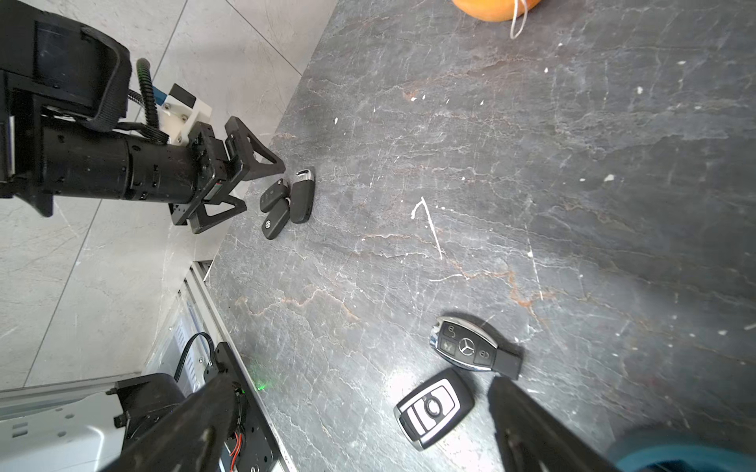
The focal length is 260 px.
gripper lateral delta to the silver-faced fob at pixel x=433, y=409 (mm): 59 right
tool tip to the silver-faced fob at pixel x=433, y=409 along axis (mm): 81
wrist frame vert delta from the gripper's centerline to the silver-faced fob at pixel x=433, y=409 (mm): 140 down
